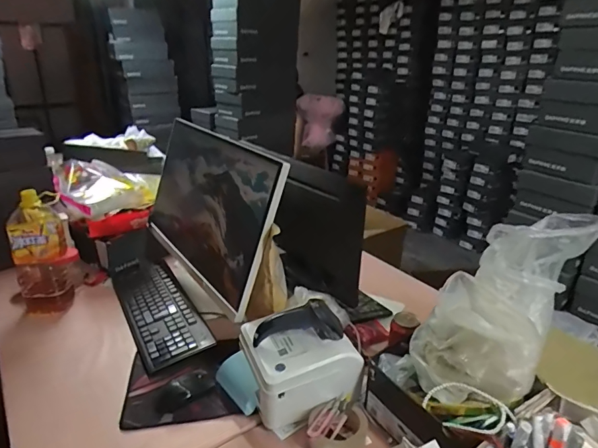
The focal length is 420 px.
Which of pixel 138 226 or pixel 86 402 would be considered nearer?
pixel 86 402

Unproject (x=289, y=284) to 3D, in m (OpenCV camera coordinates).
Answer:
(-0.024, 0.157, 1.098)

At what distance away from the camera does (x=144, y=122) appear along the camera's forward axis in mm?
2385

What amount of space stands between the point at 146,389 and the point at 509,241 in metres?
0.732

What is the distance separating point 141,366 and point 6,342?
0.312 m

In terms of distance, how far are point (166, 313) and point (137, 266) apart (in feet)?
0.759

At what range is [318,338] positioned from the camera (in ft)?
2.514

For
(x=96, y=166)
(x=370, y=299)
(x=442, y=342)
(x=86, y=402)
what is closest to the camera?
(x=442, y=342)

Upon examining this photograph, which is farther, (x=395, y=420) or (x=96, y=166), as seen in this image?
(x=96, y=166)

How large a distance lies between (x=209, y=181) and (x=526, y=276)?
0.674m

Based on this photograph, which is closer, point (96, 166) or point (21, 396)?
point (21, 396)

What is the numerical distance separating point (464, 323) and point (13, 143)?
1249 mm

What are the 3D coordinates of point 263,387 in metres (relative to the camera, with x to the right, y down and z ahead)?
(-0.059, 0.273, 0.703)

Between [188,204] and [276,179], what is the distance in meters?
0.355

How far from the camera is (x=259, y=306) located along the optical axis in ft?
2.959

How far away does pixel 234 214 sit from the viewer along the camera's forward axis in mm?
960

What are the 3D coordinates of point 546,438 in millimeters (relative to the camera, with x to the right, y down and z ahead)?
(352, 305, 599)

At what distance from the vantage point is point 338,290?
1043mm

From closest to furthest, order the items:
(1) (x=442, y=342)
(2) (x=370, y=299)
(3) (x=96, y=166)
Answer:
(1) (x=442, y=342), (2) (x=370, y=299), (3) (x=96, y=166)

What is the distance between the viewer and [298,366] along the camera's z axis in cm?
71.7

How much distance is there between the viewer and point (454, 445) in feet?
1.965

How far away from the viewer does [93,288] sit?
1.115 meters

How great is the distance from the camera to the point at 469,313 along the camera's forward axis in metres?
0.683
